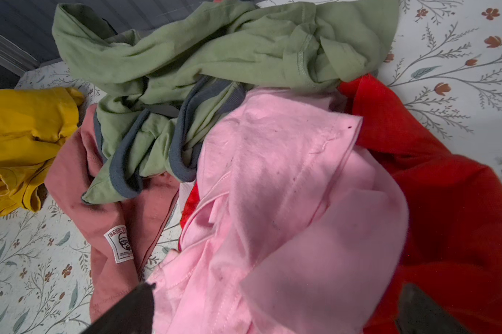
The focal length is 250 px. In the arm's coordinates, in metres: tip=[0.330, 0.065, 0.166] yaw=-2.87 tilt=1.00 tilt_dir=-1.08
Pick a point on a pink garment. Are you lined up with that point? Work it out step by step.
Pink garment: pixel (271, 287)
Where the gripper would land if lowered vertically: (294, 297)
Offset right in the picture ≈ -0.011 m
Offset up in the picture ≈ 0.004 m
Picture right, in the arm's axes = (cos(yaw), sin(yaw)) = (cos(-2.87), sin(-2.87)) = (-0.963, -0.268)
Picture up, in the arm's axes = (-sin(yaw), cos(yaw)) = (0.268, -0.963)
Move = offset right × picture right + offset up × picture up = -0.011 × (-0.963, -0.268) + 0.004 × (0.268, -0.963) = (0.012, -0.001) m
New position = tip + move = (0.330, 0.065) + (0.012, -0.001) = (0.342, 0.064) m
Length of the move = √(0.012² + (-0.001)²) = 0.012 m
Lined up (within 0.02 m)? 0.012 < 0.02, so yes
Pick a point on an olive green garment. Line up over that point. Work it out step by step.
Olive green garment: pixel (298, 46)
Where the gripper would land if lowered vertically: (294, 297)
Offset right in the picture ≈ 0.002 m
Offset up in the picture ≈ 0.214 m
Picture right, in the arm's axes = (cos(yaw), sin(yaw)) = (cos(-2.87), sin(-2.87)) = (-0.963, -0.268)
Picture up, in the arm's axes = (-sin(yaw), cos(yaw)) = (0.268, -0.963)
Move = offset right × picture right + offset up × picture up = 0.002 × (-0.963, -0.268) + 0.214 × (0.268, -0.963) = (0.055, -0.207) m
New position = tip + move = (0.330, 0.065) + (0.055, -0.207) = (0.385, -0.142) m
Length of the move = √(0.055² + (-0.207)²) = 0.214 m
Already lined up (within 0.02 m)? 0.214 ≥ 0.02, so no
